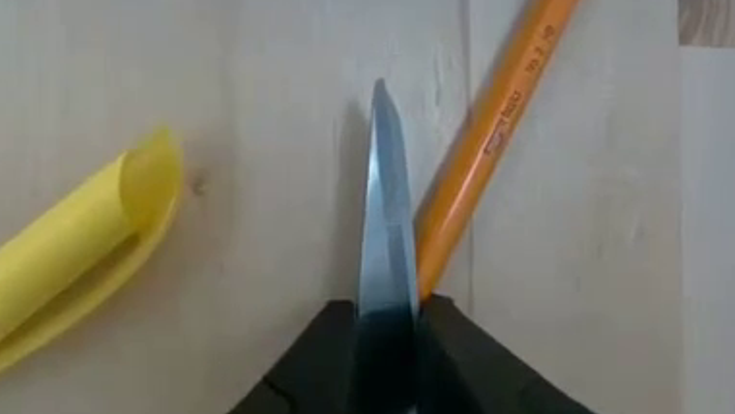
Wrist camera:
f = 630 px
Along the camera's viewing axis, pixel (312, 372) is 0.075 m out.
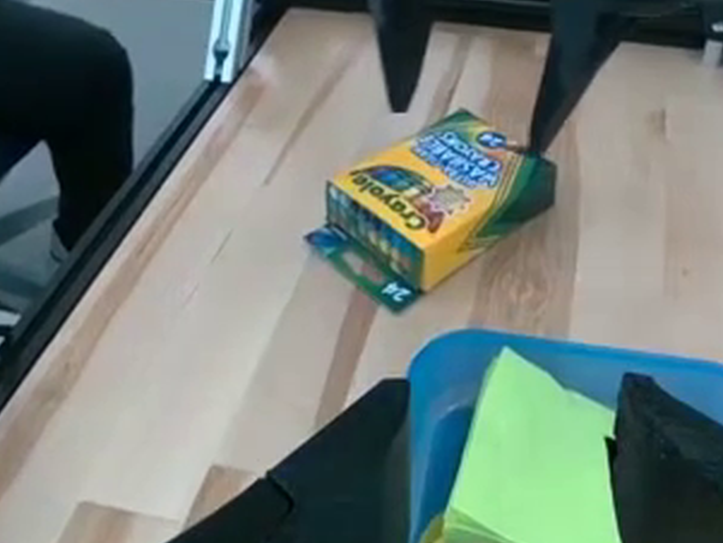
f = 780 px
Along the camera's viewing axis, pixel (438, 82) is 0.513 m out.
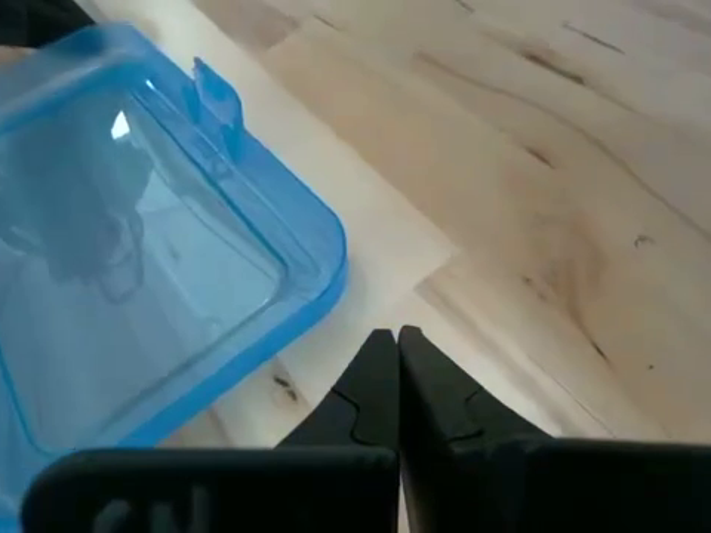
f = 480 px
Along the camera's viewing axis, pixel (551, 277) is 0.153 m out.
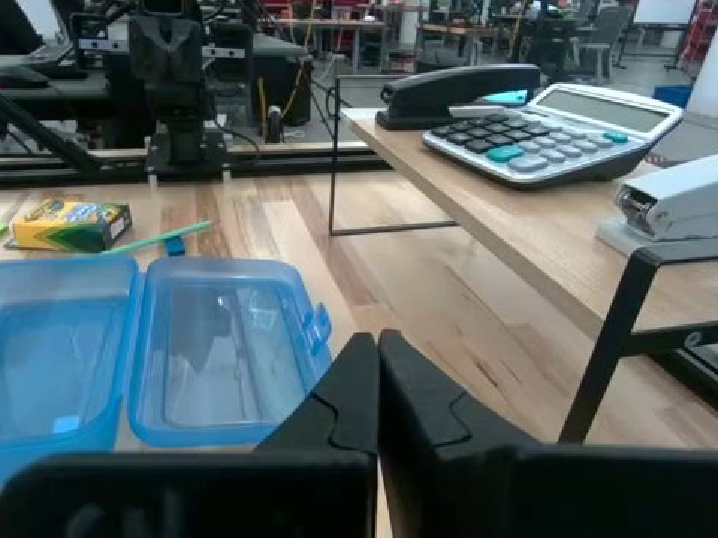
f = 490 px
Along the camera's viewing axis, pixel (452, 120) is 0.453 m out.
